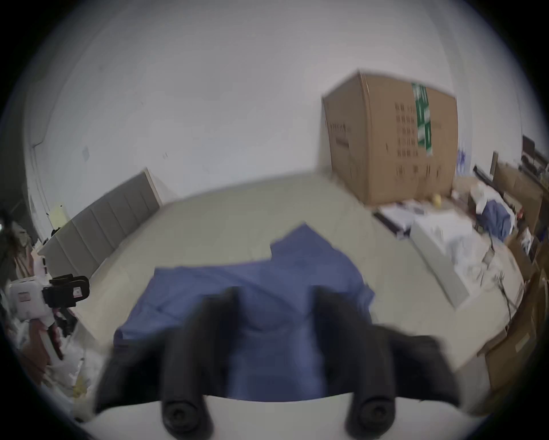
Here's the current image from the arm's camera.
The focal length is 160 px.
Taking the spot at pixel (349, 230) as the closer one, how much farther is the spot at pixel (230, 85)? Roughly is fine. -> 322 mm
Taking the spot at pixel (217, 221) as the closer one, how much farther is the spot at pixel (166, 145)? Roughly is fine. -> 289 mm
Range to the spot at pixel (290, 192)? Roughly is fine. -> 862 mm
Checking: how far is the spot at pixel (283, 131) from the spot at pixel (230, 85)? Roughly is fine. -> 497 mm
